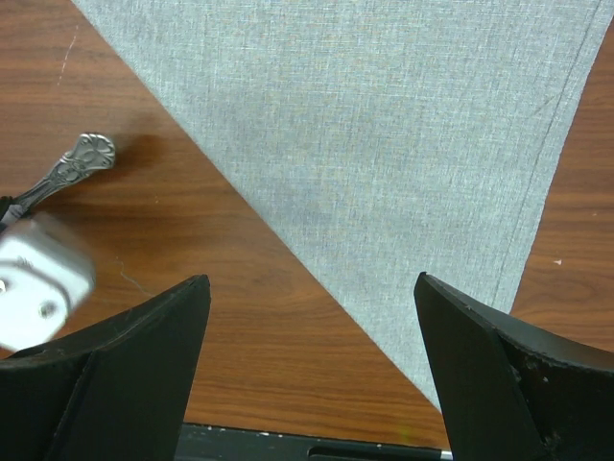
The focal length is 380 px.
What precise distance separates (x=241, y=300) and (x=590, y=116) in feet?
0.959

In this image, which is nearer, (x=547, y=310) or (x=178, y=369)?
(x=178, y=369)

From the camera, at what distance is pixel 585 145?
0.847 feet

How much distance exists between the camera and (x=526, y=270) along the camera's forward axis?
294 millimetres

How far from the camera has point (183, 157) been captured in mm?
283

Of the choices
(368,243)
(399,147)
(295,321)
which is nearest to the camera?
(399,147)

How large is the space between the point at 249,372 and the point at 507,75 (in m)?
0.317

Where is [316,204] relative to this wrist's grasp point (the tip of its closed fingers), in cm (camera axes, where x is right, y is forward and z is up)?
(0.2, 13.7, 4.2)

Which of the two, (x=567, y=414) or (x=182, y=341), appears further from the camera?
(x=182, y=341)

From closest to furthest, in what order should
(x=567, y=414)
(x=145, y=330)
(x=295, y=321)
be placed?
(x=567, y=414) < (x=145, y=330) < (x=295, y=321)

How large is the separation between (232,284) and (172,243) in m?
0.060

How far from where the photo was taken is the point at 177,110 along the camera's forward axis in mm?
270

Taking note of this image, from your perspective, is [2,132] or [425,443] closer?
[2,132]

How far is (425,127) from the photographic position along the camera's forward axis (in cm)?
26.0

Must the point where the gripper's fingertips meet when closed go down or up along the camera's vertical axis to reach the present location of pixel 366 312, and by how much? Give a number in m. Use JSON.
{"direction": "down", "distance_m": 0.046}

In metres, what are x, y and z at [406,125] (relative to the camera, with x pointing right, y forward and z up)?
(0.063, 0.261, 0.077)

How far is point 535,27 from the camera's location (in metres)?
0.234

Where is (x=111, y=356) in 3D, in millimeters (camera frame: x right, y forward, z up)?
(-42, 78, -25)

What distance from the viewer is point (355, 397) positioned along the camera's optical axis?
1.160ft

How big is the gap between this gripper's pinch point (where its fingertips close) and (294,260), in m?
0.158

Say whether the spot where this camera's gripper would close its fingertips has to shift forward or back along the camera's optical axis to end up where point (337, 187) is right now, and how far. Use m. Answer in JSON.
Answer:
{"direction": "forward", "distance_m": 0.131}

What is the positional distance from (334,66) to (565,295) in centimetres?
25.2

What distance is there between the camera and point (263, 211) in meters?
0.293

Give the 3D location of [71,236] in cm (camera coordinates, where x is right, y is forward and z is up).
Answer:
(-20.5, 31.5, 0.0)

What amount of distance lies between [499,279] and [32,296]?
0.301 metres

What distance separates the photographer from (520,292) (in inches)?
11.87

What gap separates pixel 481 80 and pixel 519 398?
230 mm
